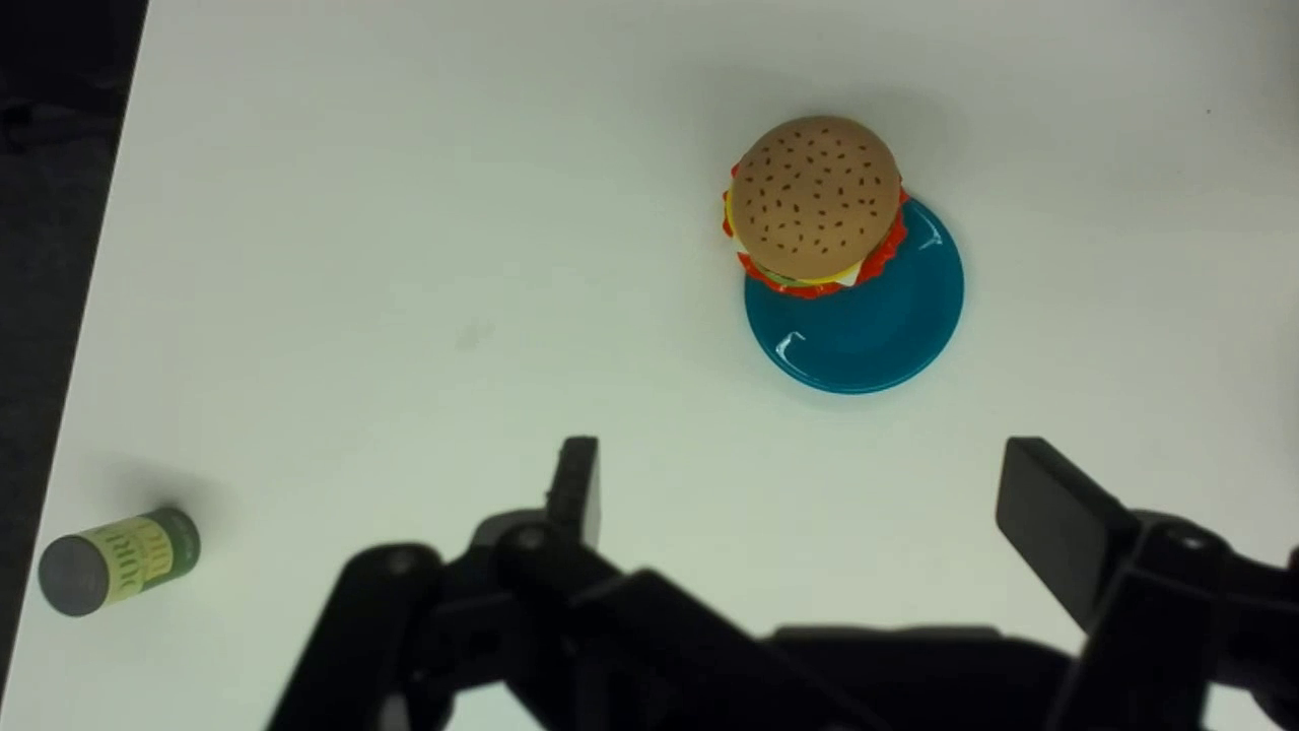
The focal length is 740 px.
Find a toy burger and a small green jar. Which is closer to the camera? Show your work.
Toy burger: at (817, 198), depth ≈ 29.0 cm
Small green jar: at (123, 561), depth ≈ 40.0 cm
Depths: 29.0 < 40.0
Closer to the camera: toy burger
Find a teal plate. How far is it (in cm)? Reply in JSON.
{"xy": [873, 335], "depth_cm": 35.4}
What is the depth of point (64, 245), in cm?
141.0
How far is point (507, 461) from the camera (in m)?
0.40
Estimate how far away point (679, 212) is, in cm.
37.5
